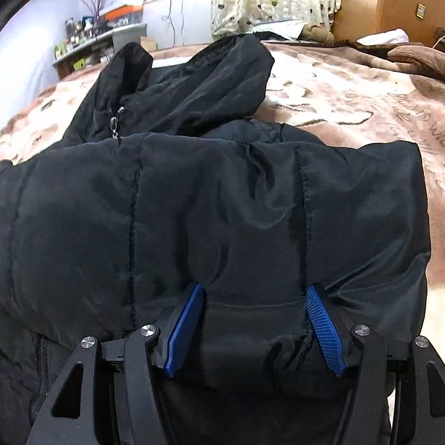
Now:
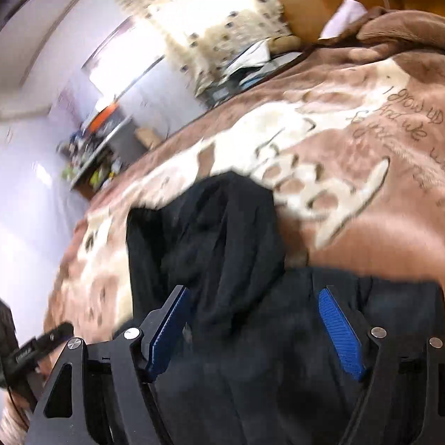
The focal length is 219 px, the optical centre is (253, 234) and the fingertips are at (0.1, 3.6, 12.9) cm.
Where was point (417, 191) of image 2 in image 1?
[391, 136]
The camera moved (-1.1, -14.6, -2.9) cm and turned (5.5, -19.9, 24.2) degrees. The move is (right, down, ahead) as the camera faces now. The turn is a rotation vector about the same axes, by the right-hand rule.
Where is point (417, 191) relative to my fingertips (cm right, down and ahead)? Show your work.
Same point in image 1: (391, 136)
Lens distortion: too large to triangulate
Estimated depth ≈ 21.6 cm
Right of the camera ≈ 20.8 cm
Down from the camera ≈ -5.4 cm
Offset = (right, down, depth) − fingertips = (20.8, -5.4, 21.6) − (0.1, 3.6, 12.9) = (20.7, -9.0, 8.7) cm
Would the fingertips close on that exact spot? no
